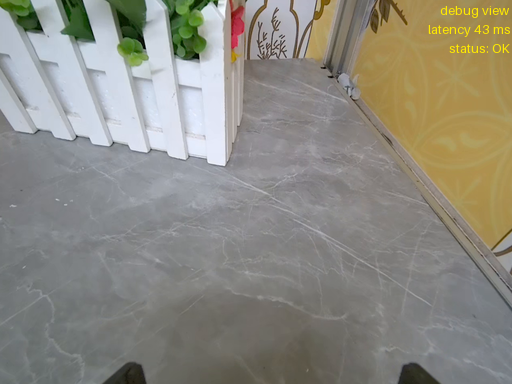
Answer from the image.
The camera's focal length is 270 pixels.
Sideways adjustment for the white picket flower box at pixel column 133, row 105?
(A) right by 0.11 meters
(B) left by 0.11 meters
(B)
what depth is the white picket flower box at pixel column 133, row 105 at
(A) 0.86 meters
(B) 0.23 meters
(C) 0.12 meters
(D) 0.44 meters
(B)
